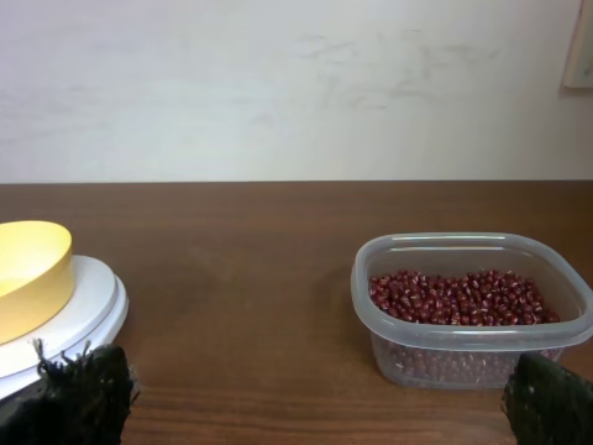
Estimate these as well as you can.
[request] How close are the fingertips to the bowl at (1, 270), distance-wise, in millimetres? Reply in plain English.
[reply] About 373 mm.
